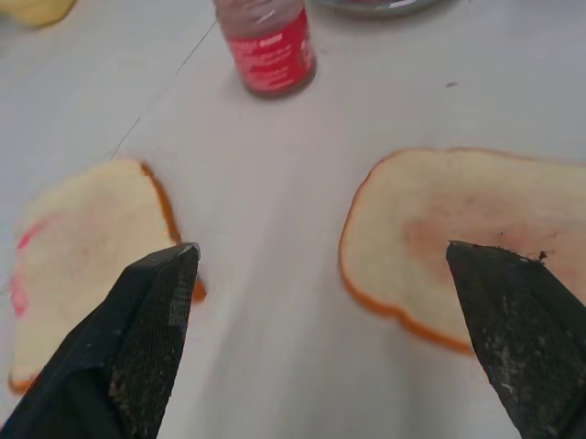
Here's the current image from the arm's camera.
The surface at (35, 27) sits 16.7 inches from the camera.
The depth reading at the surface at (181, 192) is 9.2 inches.
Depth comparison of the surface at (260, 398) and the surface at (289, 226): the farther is the surface at (289, 226).
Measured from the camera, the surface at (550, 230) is 6.3 inches away.
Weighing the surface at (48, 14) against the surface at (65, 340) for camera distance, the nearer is the surface at (65, 340).
